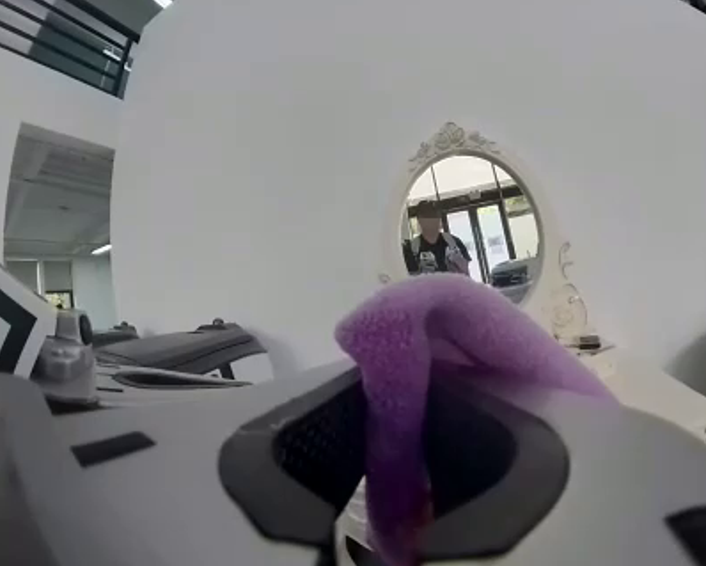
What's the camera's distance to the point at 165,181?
I'd estimate 1210mm.
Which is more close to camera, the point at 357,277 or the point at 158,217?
Looks like the point at 357,277.
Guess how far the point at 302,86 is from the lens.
It's roughly 890mm from the lens.
